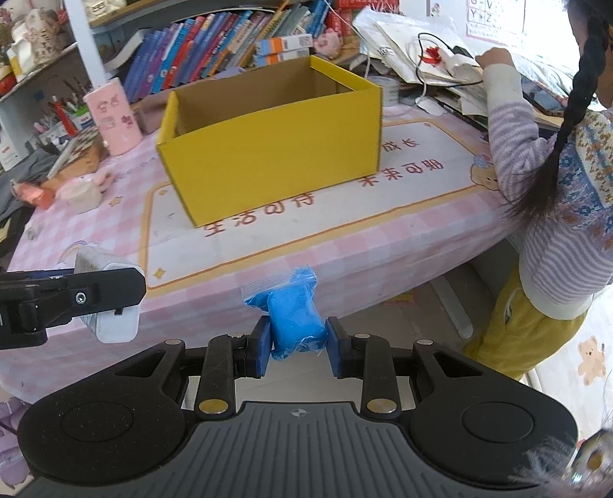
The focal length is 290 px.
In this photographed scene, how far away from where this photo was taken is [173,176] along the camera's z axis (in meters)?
0.259

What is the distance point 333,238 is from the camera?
288 millimetres

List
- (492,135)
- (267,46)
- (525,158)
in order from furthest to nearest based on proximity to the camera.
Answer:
(267,46), (492,135), (525,158)

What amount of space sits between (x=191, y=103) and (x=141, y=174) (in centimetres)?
14.7

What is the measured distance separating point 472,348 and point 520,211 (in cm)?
61.1

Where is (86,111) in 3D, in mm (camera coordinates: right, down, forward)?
(-600, -411, 572)

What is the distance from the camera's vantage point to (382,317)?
3.299 feet

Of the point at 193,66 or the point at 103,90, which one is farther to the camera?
the point at 193,66

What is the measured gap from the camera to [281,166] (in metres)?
0.292

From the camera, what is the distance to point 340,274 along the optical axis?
0.931 feet

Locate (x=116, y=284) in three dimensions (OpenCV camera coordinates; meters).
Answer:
(-0.073, 0.012, 0.100)

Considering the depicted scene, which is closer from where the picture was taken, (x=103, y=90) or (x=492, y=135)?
(x=492, y=135)

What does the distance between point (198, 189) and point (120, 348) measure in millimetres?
205

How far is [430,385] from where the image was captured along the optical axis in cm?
6.3

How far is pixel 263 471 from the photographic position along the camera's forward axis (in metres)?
0.040

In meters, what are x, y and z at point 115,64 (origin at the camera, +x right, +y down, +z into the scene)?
(-0.459, -0.481, 0.491)

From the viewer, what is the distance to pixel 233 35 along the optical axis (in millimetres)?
572

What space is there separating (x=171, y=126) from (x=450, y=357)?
1.099ft

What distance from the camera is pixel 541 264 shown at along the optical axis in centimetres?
32.0

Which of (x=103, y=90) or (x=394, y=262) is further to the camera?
(x=103, y=90)

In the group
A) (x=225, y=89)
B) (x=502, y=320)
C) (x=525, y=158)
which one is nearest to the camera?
(x=525, y=158)

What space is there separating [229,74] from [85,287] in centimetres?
63.7

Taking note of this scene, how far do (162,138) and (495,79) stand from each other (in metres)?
0.407
